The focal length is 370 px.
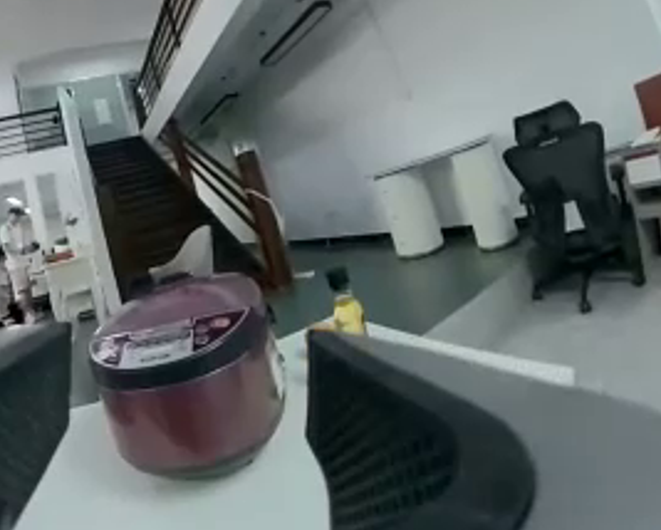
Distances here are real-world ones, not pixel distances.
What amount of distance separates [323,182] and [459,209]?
5.757ft

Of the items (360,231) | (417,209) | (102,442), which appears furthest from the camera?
(360,231)

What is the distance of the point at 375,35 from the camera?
3101 millimetres

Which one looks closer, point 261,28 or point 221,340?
point 221,340

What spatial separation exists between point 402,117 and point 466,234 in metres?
1.154

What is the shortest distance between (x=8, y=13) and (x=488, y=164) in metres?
8.104

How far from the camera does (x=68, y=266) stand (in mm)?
2643

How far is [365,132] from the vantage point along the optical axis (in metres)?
3.726

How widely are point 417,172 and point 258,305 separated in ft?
9.272

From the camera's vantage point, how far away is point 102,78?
5.850 m

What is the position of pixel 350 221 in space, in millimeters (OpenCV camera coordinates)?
(235, -489, 4459)

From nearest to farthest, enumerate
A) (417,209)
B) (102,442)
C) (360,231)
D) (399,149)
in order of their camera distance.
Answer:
(102,442), (417,209), (399,149), (360,231)

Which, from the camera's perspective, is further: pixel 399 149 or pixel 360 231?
pixel 360 231

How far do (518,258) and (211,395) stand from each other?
7.956 ft

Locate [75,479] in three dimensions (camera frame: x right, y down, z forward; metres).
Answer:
(-0.345, 0.358, 0.476)

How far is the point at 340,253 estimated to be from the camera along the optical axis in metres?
4.227

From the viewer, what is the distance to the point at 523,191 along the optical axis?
2.411 meters

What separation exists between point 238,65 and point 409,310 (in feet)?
11.536

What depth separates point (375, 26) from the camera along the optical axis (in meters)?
3.040

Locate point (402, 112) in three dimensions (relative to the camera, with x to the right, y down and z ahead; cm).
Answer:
(70.4, -131.7, 330.2)

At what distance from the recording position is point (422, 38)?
2803 millimetres

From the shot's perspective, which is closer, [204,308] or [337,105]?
[204,308]

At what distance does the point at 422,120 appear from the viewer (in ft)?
10.487
